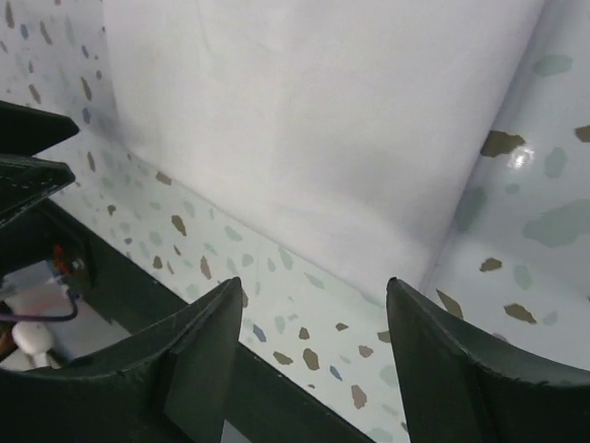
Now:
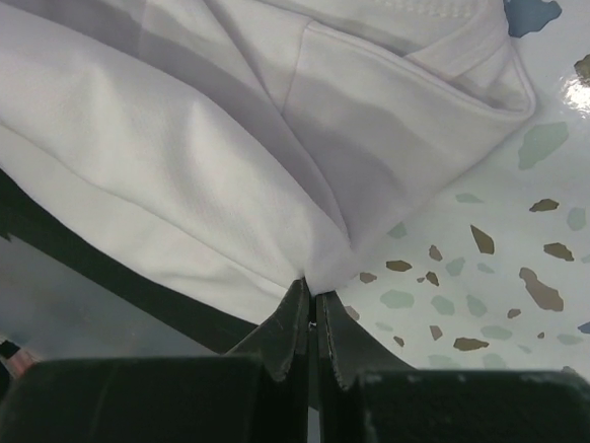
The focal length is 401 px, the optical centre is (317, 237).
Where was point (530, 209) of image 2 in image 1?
[480, 269]
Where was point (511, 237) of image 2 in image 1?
[473, 300]
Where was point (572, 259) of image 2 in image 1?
[534, 321]
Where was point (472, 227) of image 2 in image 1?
[438, 292]
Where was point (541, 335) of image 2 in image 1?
hidden
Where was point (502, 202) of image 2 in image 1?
[455, 264]
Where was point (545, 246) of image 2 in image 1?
[505, 308]
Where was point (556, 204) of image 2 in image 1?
[499, 262]
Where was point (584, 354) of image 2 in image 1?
out of view
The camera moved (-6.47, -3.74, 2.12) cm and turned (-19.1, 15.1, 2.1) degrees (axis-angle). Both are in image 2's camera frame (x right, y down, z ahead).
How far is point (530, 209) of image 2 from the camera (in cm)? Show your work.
Match in image 1: (480, 269)
Lens distortion: small
Without the rotation = (480, 269) rotated by (19.1, -15.1, -2.1) degrees = (367, 131)
Disparity in x = 367 − 530 = -163 px
Pixels from centre = 367 − 317 = 50 px
Depth = (focal length × move right − pixels from centre × move ahead) ÷ disparity = (401 × (-6.47) − 50 × 2.12) ÷ (-163) = (-2594.47 − 106) ÷ (-163) = -2700.47 ÷ (-163) = 16.6 cm
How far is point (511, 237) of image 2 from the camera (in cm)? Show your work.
Match in image 1: (473, 300)
Lens distortion: small
Without the rotation = (473, 300) rotated by (19.1, -15.1, -2.1) degrees = (360, 161)
Disparity in x = 360 − 511 = -151 px
Pixels from centre = 360 − 317 = 43 px
Depth = (focal length × move right − pixels from centre × move ahead) ÷ disparity = (401 × (-6.47) − 43 × 2.12) ÷ (-151) = (-2594.47 − 91.16) ÷ (-151) = -2685.63 ÷ (-151) = 17.8 cm
